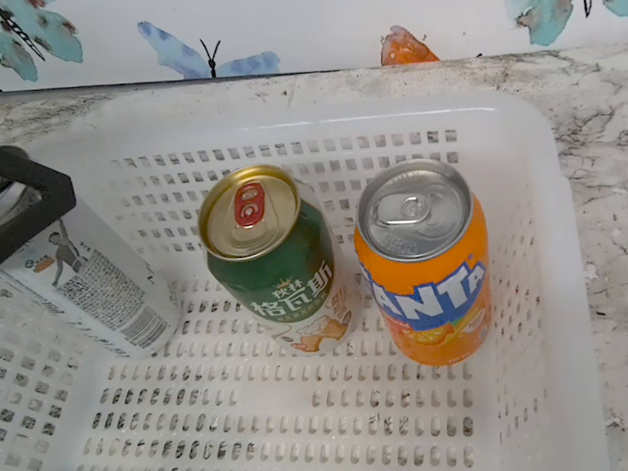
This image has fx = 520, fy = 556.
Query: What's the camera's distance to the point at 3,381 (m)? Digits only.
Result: 0.320
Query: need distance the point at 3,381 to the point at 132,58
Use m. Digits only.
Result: 0.345
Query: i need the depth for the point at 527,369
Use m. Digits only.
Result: 0.227
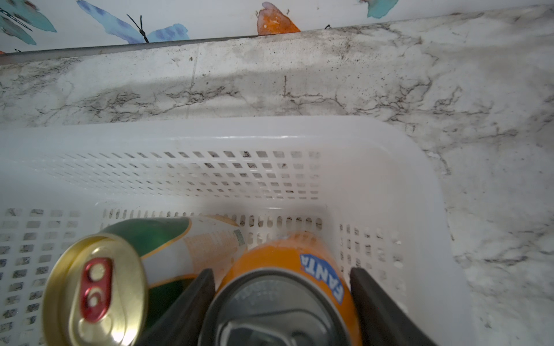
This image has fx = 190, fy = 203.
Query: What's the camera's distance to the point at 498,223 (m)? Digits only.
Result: 0.162
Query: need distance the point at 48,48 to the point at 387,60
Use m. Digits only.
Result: 0.516
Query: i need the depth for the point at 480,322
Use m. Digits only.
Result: 0.151
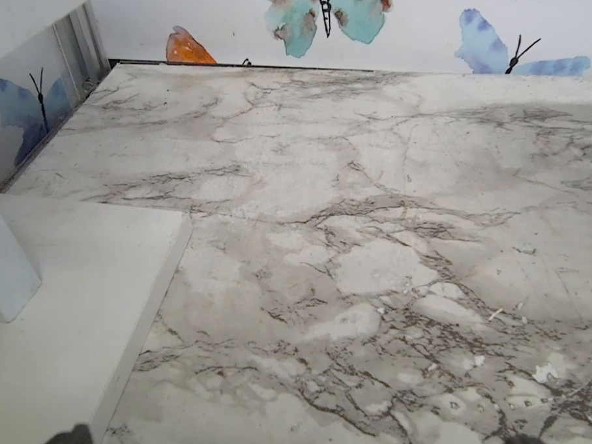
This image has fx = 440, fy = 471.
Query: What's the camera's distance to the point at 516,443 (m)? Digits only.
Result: 0.090
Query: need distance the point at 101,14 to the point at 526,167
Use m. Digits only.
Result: 0.444
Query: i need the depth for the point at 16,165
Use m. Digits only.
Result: 0.411
